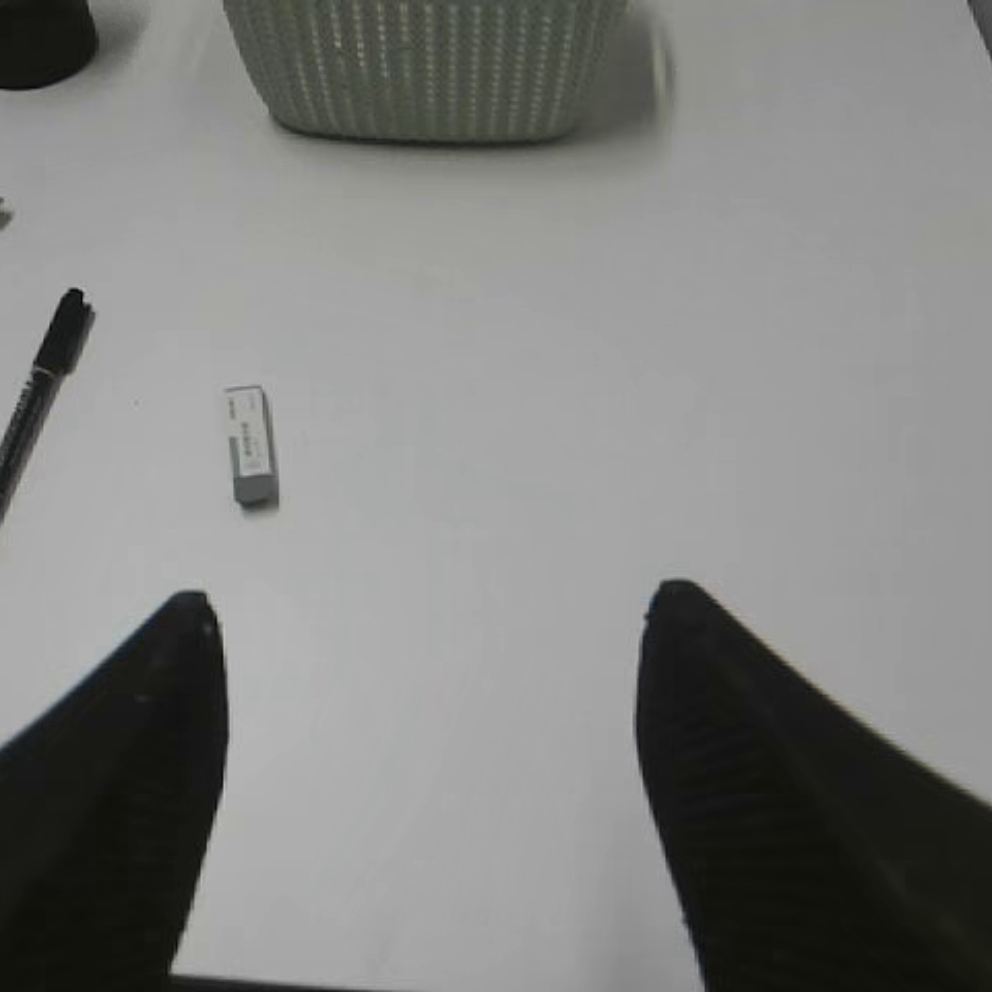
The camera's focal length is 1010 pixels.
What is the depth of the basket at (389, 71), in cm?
49.5
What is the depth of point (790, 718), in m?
0.09
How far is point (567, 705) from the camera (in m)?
0.36
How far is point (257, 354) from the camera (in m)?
0.45
